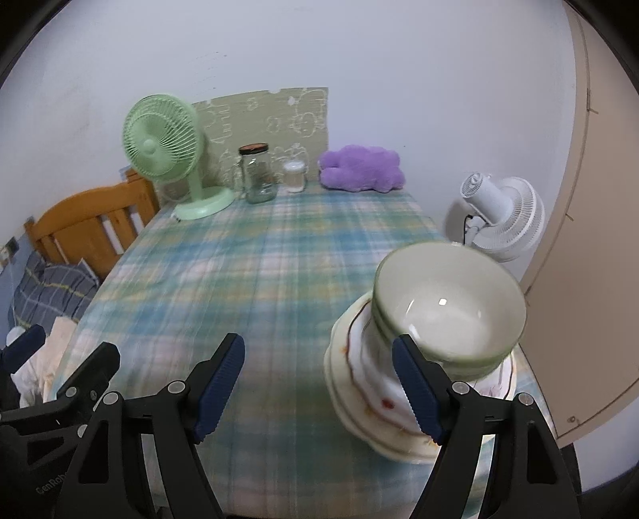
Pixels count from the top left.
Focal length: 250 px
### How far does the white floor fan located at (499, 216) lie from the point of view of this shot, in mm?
Approximately 565mm.

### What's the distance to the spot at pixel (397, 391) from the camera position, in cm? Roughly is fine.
Approximately 19cm.

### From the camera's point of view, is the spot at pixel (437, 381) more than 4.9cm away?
Yes.

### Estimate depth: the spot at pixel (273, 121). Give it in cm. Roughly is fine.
Approximately 57cm.

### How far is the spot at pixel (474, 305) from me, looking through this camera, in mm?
Approximately 189mm.

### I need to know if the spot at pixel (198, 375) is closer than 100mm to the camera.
Yes.

